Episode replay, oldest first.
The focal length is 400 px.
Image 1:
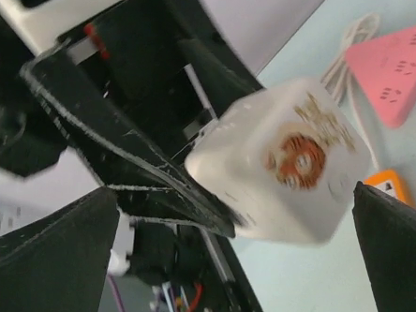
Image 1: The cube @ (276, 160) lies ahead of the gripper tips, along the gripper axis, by 1.1 centimetres.
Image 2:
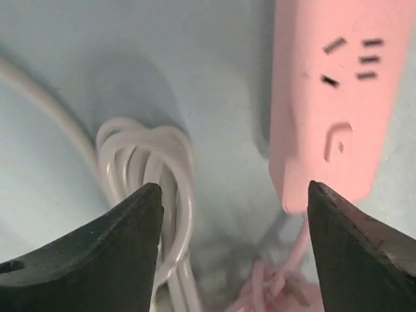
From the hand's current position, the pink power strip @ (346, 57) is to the right.
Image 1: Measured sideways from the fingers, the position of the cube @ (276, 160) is 1.6 centimetres right.
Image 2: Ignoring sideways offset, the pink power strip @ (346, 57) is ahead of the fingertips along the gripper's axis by 2.6 centimetres.
